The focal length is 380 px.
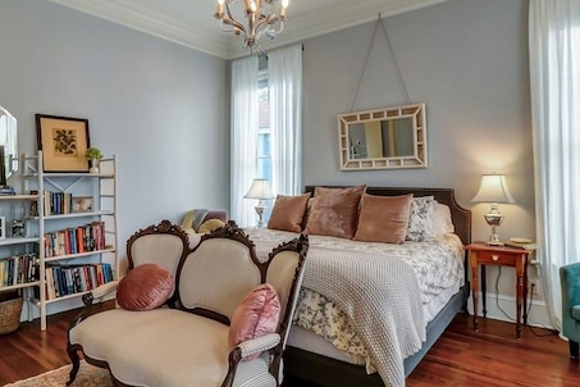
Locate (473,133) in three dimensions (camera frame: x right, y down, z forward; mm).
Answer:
(1798, -586, 3721)

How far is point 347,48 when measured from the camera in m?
4.52

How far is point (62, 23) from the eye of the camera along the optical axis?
3948 mm

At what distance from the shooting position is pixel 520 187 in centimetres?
349

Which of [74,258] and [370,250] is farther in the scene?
[74,258]

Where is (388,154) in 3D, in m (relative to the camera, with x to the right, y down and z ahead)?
(1.10, -0.44, 4.25)

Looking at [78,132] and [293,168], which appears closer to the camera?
[78,132]

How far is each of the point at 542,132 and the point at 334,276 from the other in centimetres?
250

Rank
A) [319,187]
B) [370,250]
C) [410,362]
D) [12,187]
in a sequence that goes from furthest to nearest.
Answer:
1. [319,187]
2. [12,187]
3. [370,250]
4. [410,362]

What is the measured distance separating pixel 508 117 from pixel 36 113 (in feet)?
14.8

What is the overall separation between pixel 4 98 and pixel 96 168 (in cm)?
100

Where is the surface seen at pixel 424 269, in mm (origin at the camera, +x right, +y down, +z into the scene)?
(898, 506, 2558)

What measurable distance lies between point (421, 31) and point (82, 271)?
4.27m

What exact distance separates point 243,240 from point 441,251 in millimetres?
1628

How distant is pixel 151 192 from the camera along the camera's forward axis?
15.8 feet

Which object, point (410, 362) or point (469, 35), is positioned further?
point (469, 35)

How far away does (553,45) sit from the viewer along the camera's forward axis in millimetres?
3241

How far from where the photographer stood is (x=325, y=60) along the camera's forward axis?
4707 mm

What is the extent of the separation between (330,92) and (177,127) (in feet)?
6.76

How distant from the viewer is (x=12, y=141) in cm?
363

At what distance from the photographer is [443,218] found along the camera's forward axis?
12.2ft

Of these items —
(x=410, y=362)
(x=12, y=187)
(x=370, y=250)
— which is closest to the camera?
(x=410, y=362)

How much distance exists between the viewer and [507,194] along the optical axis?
332 cm
